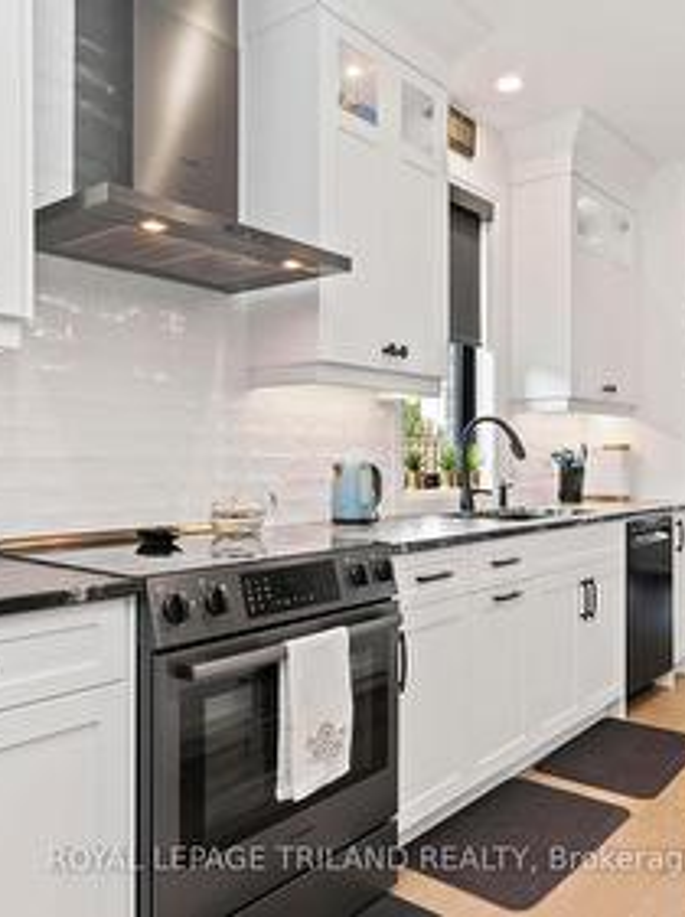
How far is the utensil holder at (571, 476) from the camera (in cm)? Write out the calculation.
Edge pixels: (568, 448), (569, 504)
Actual size ~ 30.6 cm
Size in the image = sqrt((569 - 568)**2 + (504 - 448)**2) = 56 px
Focal length ~ 780 px
Depth = focal length * actual size / size in the image = 780 * 30.6 / 56 = 426.2 cm
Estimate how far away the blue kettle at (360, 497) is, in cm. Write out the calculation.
Edge pixels: (358, 460), (358, 524)
Actual size ~ 23.9 cm
Size in the image = 524 - 460 = 64 px
Depth = focal length * actual size / size in the image = 780 * 23.9 / 64 = 291.3 cm
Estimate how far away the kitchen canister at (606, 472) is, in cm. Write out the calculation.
Edge pixels: (608, 443), (608, 500)
Actual size ~ 34.0 cm
Size in the image = 500 - 443 = 57 px
Depth = focal length * actual size / size in the image = 780 * 34.0 / 57 = 465.3 cm
